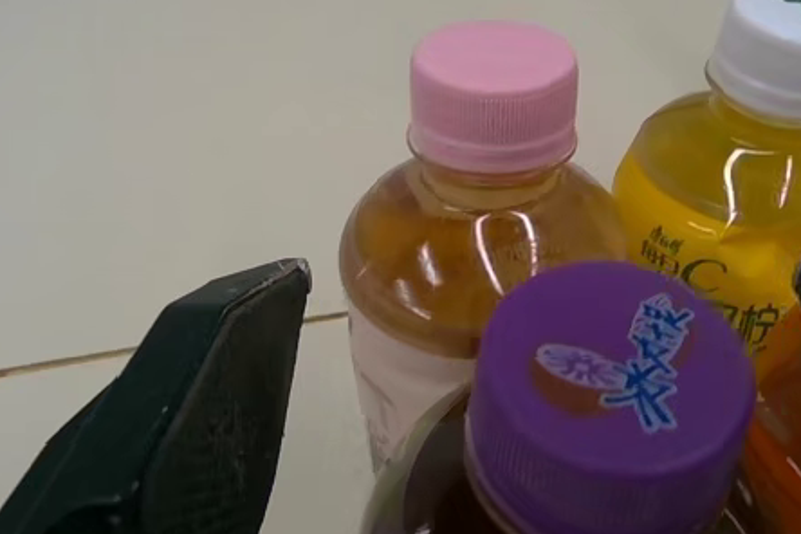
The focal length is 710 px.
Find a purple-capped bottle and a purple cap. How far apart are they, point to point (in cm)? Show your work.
Purple-capped bottle: pixel (567, 506), depth ≈ 6.4 cm
Purple cap: pixel (610, 406), depth ≈ 6.5 cm
Gap in the image plane ≈ 1.0 cm
Depth gap = 6.5 - 6.4 = 0.1 cm
Total distance = √(gap in the image plane² + depth gap²) = √(1.0² + 0.1²) = 1.0 cm
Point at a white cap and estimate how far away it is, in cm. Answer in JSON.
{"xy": [800, 42], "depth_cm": 12.6}
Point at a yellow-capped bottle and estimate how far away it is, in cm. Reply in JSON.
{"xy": [738, 184], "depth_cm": 14.5}
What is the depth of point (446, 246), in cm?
13.1
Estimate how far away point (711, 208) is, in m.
0.145
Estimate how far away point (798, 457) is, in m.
0.101
